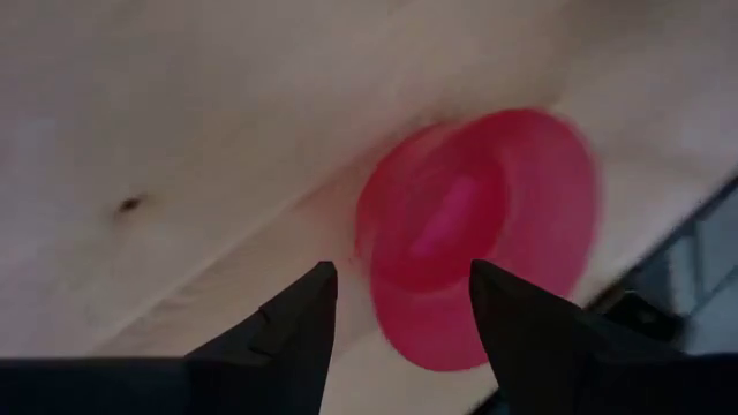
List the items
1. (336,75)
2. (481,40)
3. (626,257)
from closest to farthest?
(336,75), (481,40), (626,257)

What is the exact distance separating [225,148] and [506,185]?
13.7 cm

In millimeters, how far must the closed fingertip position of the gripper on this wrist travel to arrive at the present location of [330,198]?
68

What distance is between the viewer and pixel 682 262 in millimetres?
308

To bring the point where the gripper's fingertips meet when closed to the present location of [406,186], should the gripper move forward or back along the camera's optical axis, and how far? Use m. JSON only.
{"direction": "forward", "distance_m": 0.062}

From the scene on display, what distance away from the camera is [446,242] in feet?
0.631

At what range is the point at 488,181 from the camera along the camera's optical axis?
191 mm

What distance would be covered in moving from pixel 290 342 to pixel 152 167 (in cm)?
10.4

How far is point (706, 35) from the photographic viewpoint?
0.236 metres

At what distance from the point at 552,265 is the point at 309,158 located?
13.9cm

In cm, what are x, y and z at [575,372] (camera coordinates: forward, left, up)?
(6.1, -3.3, -2.7)

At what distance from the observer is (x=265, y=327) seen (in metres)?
0.066

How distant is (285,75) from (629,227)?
0.259 meters

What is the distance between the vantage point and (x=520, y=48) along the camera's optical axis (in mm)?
180

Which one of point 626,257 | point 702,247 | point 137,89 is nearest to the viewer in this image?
point 137,89

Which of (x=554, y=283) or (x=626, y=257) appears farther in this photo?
(x=626, y=257)

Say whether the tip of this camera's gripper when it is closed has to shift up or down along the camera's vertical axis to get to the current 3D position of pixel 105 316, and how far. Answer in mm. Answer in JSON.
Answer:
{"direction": "down", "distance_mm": 23}

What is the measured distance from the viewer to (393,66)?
15.7 cm

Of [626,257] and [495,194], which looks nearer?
[495,194]

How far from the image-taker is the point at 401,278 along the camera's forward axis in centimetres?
18.3

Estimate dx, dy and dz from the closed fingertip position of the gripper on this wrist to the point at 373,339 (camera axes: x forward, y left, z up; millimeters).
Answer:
(95, 9, -51)

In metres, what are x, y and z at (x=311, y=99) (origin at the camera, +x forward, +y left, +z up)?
(0.149, 0.024, 0.044)

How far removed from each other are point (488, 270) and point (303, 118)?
3.71 inches

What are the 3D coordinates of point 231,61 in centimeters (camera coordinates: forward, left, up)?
(13.3, 5.0, 5.4)

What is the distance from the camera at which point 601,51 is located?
0.659 feet

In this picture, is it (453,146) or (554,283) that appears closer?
(453,146)

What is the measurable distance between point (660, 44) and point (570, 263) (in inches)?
5.72
